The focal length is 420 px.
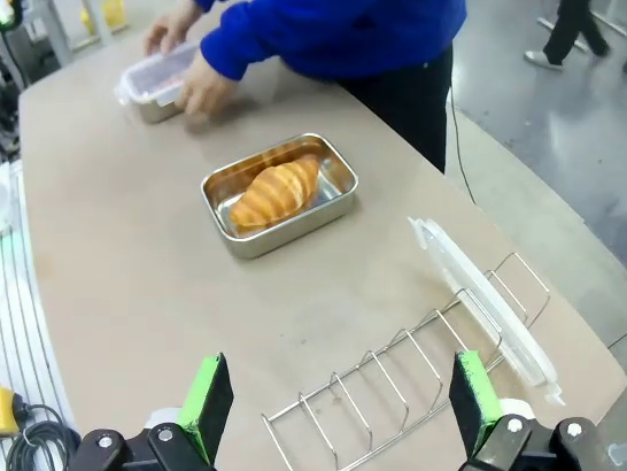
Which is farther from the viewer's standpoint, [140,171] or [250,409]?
[140,171]

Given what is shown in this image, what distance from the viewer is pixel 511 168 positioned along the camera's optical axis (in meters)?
1.761

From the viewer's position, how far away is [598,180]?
5.585 feet

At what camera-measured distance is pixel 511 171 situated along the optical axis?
5.739 feet

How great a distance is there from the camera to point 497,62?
89.55 inches

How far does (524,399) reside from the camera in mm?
402

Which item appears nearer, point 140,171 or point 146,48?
point 140,171

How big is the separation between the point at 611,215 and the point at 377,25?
1.622m

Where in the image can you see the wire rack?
[404, 390]

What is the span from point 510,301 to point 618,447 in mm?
712

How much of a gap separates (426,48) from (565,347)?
1.717 ft

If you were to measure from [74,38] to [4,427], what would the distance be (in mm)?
2898

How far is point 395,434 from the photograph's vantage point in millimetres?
394

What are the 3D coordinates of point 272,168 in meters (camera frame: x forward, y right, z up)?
(0.560, -0.055, 0.091)

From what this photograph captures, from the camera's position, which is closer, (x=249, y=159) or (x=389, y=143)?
(x=249, y=159)

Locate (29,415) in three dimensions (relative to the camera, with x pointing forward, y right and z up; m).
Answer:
(0.529, -0.467, -0.296)

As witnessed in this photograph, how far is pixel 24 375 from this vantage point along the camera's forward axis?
22.39 inches

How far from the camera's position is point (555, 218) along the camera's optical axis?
5.210ft
